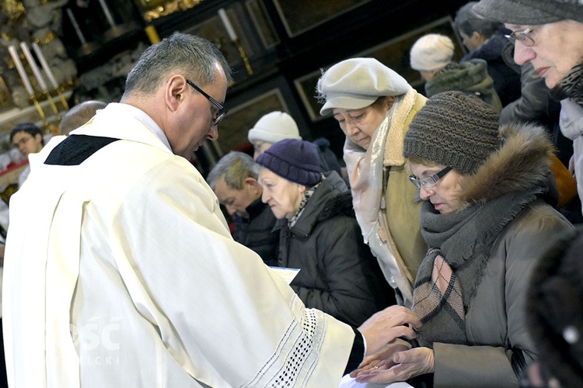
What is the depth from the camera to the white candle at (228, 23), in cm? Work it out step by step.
Opposite edges: (220, 9), (235, 41)
Actual size parallel to the image plane: about 36.0 cm
Apparent size = sqrt((235 - 220)^2 + (41 - 9)^2) = 35 px
Focal length: about 660 px
Depth = focal length * actual size / apparent size = 660 * 36.0 / 35 = 678.9 cm
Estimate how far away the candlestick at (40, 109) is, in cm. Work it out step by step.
Opposite edges: (32, 96), (48, 125)
Actual size parallel to the image plane: about 32.9 cm
Apparent size = sqrt((48 - 32)^2 + (125 - 96)^2) = 33 px
Depth = focal length * actual size / apparent size = 660 * 32.9 / 33 = 658.0 cm
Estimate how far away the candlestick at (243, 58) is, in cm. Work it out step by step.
Opposite edges: (236, 39), (252, 74)
Actual size parallel to the image plane: about 39.9 cm
Apparent size = sqrt((252 - 236)^2 + (74 - 39)^2) = 38 px
Depth = focal length * actual size / apparent size = 660 * 39.9 / 38 = 693.0 cm
